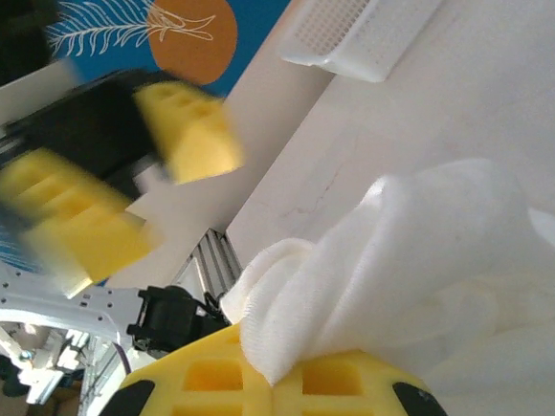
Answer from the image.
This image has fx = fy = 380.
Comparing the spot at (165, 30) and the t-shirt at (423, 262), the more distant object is the spot at (165, 30).
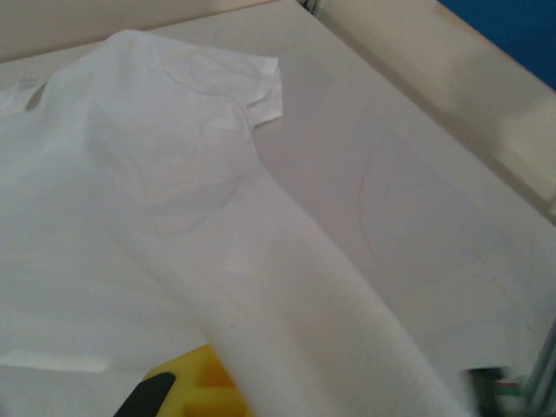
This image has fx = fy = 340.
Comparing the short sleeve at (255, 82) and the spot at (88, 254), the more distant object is the short sleeve at (255, 82).
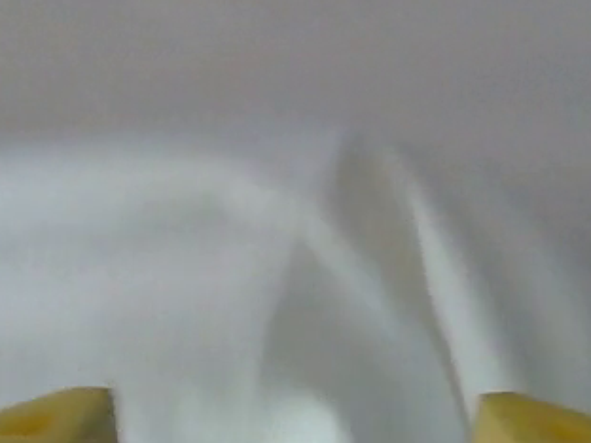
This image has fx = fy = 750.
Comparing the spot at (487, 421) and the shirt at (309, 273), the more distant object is the shirt at (309, 273).
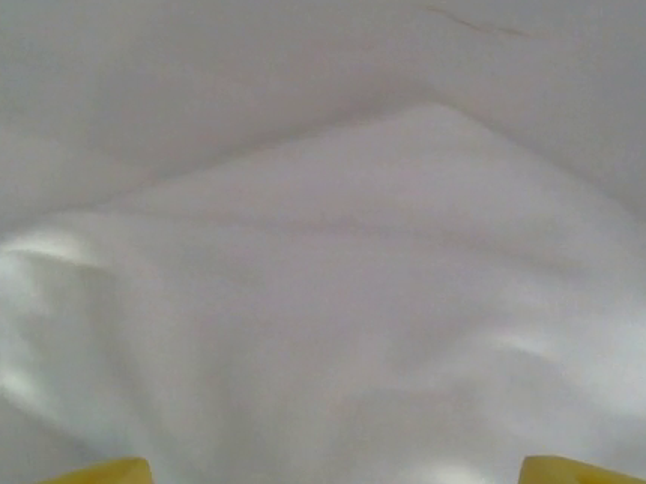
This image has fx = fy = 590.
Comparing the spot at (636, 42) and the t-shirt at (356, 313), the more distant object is the spot at (636, 42).
